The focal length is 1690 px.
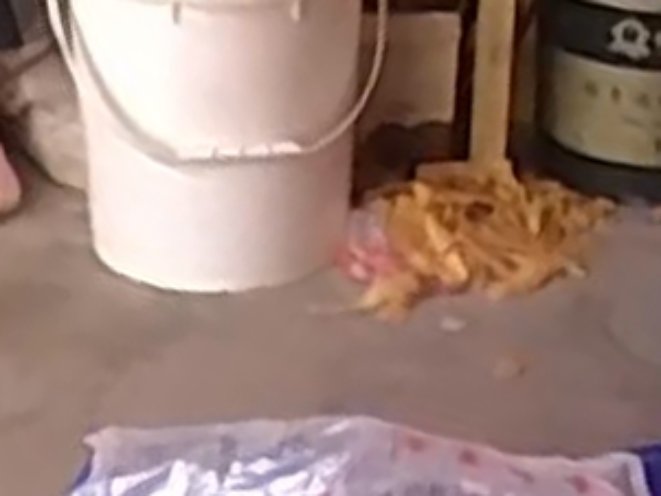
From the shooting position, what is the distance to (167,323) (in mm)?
1573

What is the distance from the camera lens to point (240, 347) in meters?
1.55

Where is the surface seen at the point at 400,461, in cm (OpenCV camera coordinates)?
(4.6, 13.8, 109.3)

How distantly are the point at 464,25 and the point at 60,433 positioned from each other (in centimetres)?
64.5

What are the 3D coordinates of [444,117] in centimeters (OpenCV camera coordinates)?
(12.3, -14.1, 181.9)

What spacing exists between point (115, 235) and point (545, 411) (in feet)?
1.44

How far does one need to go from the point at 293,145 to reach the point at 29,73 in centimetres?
35.8

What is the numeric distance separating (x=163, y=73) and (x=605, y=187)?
538 mm

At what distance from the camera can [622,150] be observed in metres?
1.78

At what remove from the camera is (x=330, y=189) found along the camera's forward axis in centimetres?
163.6

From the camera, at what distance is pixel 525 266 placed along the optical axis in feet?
5.43

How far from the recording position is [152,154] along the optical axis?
1.55 m

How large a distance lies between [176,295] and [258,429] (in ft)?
1.41

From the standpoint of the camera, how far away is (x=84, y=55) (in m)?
1.51

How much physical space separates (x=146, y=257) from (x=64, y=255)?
10.0 centimetres

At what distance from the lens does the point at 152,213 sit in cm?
158.7

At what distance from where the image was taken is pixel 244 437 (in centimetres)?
119.2

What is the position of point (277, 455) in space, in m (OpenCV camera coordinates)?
(-0.035, 0.139, 1.149)
